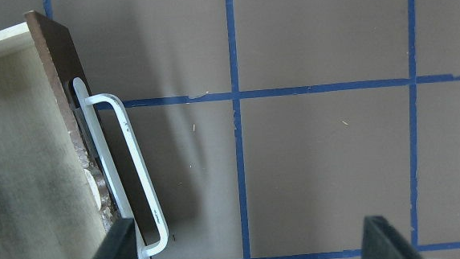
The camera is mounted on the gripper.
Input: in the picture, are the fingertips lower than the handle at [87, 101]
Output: yes
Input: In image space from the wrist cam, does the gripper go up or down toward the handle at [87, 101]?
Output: up
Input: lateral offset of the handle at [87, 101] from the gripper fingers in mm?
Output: left 139
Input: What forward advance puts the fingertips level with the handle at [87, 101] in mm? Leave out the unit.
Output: 194
